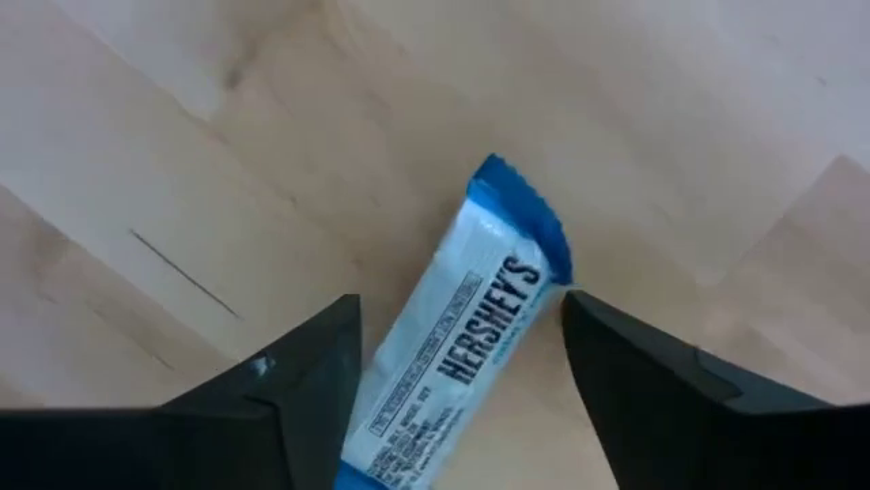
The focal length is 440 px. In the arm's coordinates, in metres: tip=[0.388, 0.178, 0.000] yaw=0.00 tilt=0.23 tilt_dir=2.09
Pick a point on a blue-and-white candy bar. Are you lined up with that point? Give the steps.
Blue-and-white candy bar: pixel (456, 349)
Where the gripper would land: (476, 319)
Offset right in the image ~ -0.004 m
Offset up in the image ~ -0.004 m
Image right, in the arm's axes = (cos(yaw), sin(yaw)) = (cos(0.00), sin(0.00)) = (1.000, 0.000)
Image up, in the arm's axes = (-sin(yaw), cos(yaw)) = (0.000, 1.000)
Move = offset right * image right + offset up * image up = -0.004 * (1.000, 0.000) + (-0.004) * (0.000, 1.000) = (-0.004, -0.004) m
New position = tip + move = (0.388, 0.178) + (-0.004, -0.004) = (0.384, 0.174) m
Length of the move = sqrt((-0.004)**2 + (-0.004)**2) = 0.006 m
Lined up (within 0.02 m)? 0.006 < 0.02, so yes
